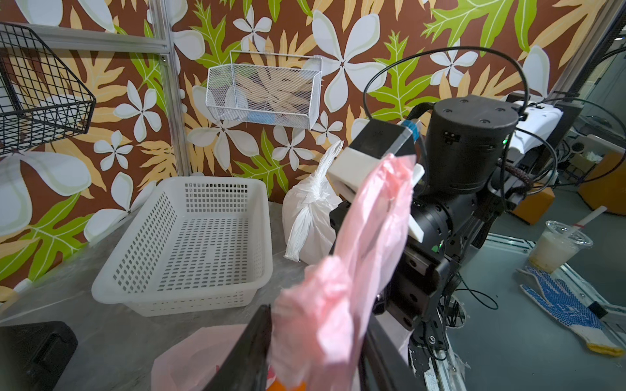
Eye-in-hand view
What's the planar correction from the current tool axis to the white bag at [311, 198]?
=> 1 mm to the right, 157 mm down
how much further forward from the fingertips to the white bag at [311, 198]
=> 396 mm
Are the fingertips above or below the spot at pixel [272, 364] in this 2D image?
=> above
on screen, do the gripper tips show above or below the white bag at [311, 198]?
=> below
